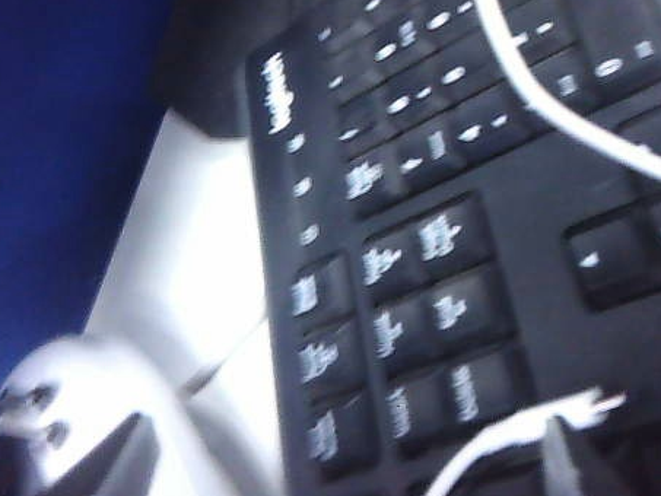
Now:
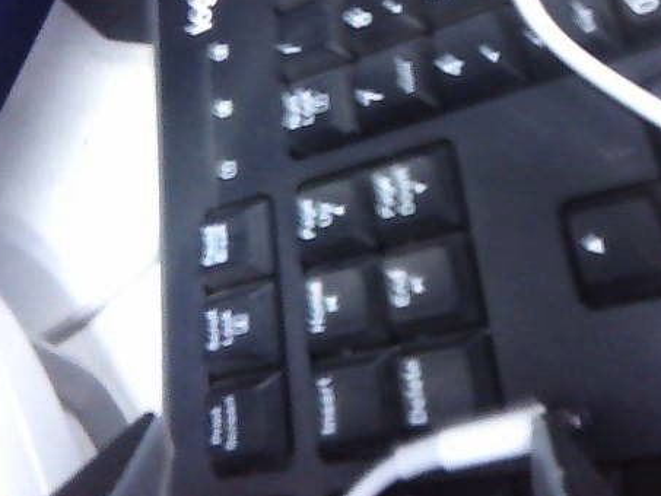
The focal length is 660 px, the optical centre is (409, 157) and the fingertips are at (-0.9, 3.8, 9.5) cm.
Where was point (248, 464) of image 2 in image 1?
[347, 467]
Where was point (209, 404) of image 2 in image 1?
[311, 424]
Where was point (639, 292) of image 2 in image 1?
[629, 294]
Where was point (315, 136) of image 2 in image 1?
[373, 199]
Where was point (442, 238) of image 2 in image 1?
[476, 268]
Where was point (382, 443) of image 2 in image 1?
[444, 439]
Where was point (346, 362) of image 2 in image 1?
[412, 377]
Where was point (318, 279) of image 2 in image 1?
[386, 312]
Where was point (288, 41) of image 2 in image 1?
[347, 128]
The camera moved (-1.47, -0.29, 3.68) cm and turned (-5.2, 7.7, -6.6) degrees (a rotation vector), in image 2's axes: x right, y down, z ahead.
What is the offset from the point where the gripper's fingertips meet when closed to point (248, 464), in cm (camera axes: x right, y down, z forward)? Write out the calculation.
Same point in image 1: (347, 467)
Lens distortion: small
Without the rotation = (347, 467) rotated by (5.2, -7.7, 6.6) degrees = (228, 389)
Shift in y = 389 − 464 = -75 px
Pixels from centre = 389 − 157 = 232 px
Depth = (focal length × move down − pixels from centre × move ahead) ÷ shift = (660 × (-0.29) − 232 × 3.68) ÷ (-75) = (-191.4 − 853.76) ÷ (-75) = -1045.16 ÷ (-75) = 13.9 cm
Right of the camera = (x − centre x) × depth ÷ focal length = (248 − 409) × 13.9 ÷ 660 = -3.4 cm
Down from the camera = (y − centre y) × depth ÷ focal length = (464 − 157) × 13.9 ÷ 660 = 6.5 cm
Offset = (right, down, depth) − fingertips = (-3.4, 6.5, 13.9) − (-0.9, 3.8, 9.5) = (-2.5, 2.7, 4.4) cm
Between the fingers? no
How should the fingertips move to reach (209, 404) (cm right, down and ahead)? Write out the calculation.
Same point in image 1: (311, 424)
Lens distortion: small
Without the rotation = (311, 424) rotated by (5.2, -7.7, 6.6) degrees = (196, 346)
Shift in y = 346 − 404 = -58 px
Pixels from centre = 346 − 157 = 189 px
Depth = (focal length × move down − pixels from centre × move ahead) ÷ shift = (660 × (-0.29) − 189 × 3.68) ÷ (-58) = (-191.4 − 695.52) ÷ (-58) = -886.92 ÷ (-58) = 15.3 cm
Right of the camera = (x − centre x) × depth ÷ focal length = (209 − 409) × 15.3 ÷ 660 = -4.6 cm
Down from the camera = (y − centre y) × depth ÷ focal length = (404 − 157) × 15.3 ÷ 660 = 5.7 cm
Offset = (right, down, depth) − fingertips = (-4.6, 5.7, 15.3) − (-0.9, 3.8, 9.5) = (-3.7, 1.9, 5.8) cm
Between the fingers? no
